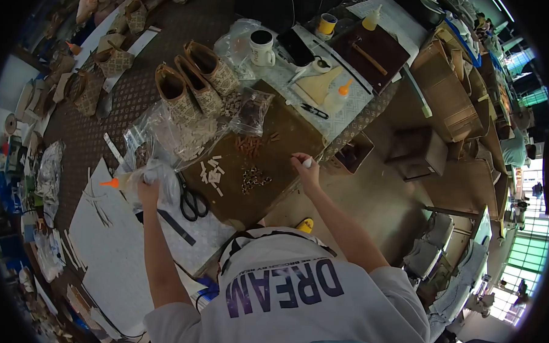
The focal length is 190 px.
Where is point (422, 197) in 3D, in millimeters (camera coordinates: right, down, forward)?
(1588, 276, 1533)

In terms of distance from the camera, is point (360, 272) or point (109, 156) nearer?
point (360, 272)

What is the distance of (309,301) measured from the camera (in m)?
0.21

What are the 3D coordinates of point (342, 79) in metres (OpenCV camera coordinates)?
(0.277, -0.373, 0.657)

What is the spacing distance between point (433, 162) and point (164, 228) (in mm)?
1734

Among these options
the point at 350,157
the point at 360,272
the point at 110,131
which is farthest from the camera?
the point at 350,157

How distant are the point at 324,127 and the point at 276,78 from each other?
0.26 metres

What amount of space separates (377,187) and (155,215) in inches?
63.19

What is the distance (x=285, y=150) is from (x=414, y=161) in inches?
61.70

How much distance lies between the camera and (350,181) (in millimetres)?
1404

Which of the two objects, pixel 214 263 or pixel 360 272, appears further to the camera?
pixel 214 263

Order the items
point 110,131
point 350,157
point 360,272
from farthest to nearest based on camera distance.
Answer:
point 350,157 > point 110,131 > point 360,272

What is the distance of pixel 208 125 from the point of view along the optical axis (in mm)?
601

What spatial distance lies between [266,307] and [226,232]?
16.55 inches

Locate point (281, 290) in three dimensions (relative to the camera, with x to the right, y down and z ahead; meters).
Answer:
(0.010, 0.174, 0.236)

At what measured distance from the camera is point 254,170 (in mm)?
602

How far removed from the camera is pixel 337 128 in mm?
643

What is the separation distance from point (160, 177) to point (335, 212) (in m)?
0.54

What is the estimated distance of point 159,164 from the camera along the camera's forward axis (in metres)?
0.55

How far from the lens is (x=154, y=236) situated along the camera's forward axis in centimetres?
39.0

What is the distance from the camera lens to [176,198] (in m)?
0.56

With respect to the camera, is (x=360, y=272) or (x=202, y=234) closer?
(x=360, y=272)

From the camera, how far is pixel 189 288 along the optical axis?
0.57 metres
